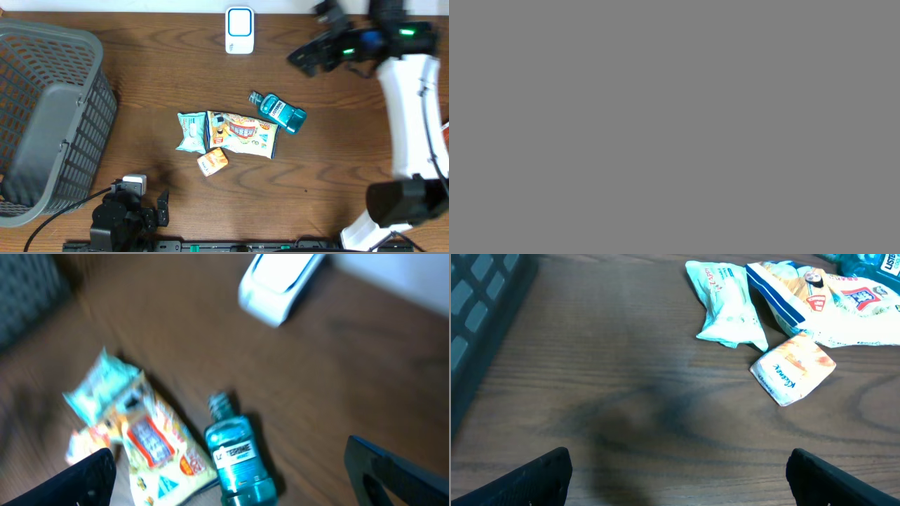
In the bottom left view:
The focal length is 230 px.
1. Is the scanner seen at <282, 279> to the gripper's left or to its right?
right
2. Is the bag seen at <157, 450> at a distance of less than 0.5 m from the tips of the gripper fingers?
yep
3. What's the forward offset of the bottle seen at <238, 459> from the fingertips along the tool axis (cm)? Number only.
17.7
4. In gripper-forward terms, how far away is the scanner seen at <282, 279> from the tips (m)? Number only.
0.299
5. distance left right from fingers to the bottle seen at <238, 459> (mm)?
22 right
